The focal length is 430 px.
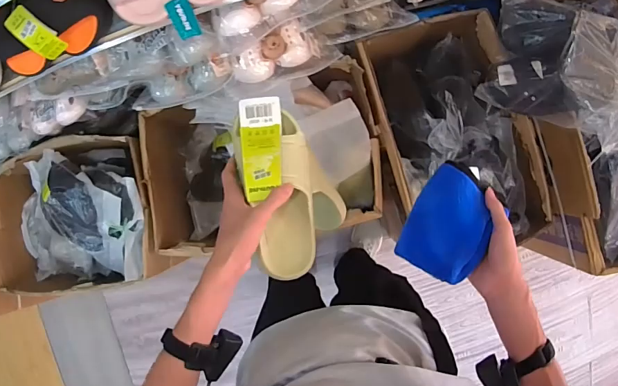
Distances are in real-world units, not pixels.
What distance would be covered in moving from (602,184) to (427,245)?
1.653ft

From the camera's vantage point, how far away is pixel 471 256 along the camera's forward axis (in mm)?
506

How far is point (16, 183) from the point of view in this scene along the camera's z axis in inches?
46.63

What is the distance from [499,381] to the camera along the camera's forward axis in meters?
0.458

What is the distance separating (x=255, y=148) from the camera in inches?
21.68

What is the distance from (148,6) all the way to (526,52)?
0.702m

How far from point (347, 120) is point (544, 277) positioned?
1.230 metres

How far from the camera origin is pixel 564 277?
156.0cm

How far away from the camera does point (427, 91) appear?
3.232 ft

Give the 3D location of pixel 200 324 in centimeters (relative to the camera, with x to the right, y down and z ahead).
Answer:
(-12.6, 15.8, 47.6)

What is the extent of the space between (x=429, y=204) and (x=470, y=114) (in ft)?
1.991

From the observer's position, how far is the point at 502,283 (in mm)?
478

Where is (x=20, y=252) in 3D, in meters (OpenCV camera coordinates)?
(-0.938, 0.212, 1.153)

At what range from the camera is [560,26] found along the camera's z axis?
654 millimetres

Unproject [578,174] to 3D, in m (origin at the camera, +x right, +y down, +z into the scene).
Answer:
(0.582, -0.031, 0.781)

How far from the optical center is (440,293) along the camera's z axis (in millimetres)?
1687
